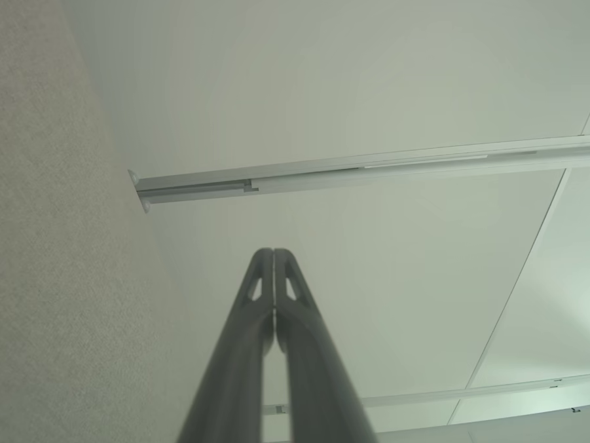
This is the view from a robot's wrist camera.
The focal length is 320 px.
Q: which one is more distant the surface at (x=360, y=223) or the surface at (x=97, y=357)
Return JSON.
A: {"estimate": "surface at (x=360, y=223)"}
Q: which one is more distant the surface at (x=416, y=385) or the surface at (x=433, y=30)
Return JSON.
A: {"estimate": "surface at (x=416, y=385)"}
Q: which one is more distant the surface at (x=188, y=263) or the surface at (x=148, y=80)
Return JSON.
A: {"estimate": "surface at (x=188, y=263)"}
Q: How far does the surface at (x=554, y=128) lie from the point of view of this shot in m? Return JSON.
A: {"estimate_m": 0.750}
